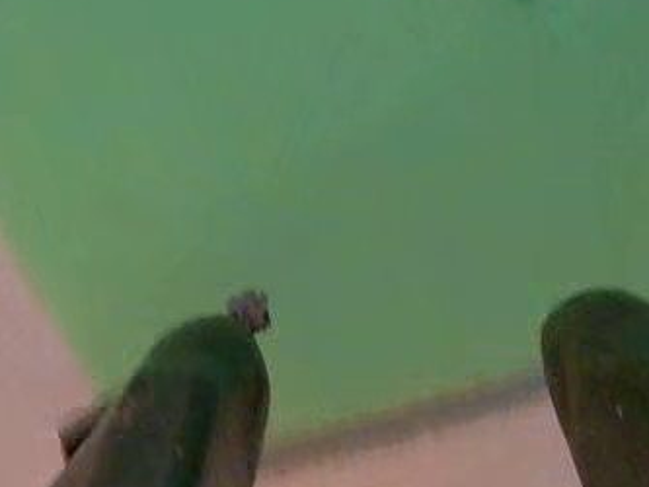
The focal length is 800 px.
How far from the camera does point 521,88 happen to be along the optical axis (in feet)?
0.587

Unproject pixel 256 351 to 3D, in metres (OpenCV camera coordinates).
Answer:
(-0.008, 0.013, 0.094)

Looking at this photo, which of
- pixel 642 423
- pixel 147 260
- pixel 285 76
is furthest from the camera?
pixel 147 260

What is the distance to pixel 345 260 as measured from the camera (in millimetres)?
204

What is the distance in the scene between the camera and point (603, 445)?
3.25 inches

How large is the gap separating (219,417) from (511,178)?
13.7 centimetres

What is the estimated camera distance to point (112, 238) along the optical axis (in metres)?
0.188

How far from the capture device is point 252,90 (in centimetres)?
16.9

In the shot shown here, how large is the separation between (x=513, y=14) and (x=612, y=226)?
74 mm

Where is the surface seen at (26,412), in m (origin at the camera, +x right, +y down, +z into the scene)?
(-0.084, 0.047, 0.225)

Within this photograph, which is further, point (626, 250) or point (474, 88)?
point (626, 250)

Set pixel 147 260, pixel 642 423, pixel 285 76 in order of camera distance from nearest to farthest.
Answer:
pixel 642 423 < pixel 285 76 < pixel 147 260

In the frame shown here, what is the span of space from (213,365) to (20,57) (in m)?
0.100

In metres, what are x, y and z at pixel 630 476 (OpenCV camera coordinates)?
(0.030, 0.023, 0.076)

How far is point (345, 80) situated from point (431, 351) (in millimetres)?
96

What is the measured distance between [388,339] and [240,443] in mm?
147

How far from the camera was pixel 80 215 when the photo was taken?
0.183m

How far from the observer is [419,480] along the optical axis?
0.938ft

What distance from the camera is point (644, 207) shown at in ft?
0.689

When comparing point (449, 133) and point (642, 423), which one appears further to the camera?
point (449, 133)

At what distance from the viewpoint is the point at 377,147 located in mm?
183
